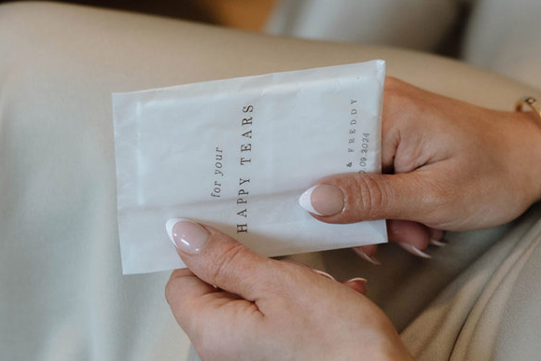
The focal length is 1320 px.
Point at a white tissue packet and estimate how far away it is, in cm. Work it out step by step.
Position in the image: (244, 159)
Edges: (117, 191), (380, 125)
Size in the image = √((380 − 117)² + (191 − 125)²) = 271 px
True size ≈ 10.9 cm
Distance from the camera = focal length × true size ÷ size in the image = 1320 × 10.9 ÷ 271 = 53.1 cm
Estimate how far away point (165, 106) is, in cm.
51.2
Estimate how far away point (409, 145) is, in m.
0.59
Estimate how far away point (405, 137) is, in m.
0.58
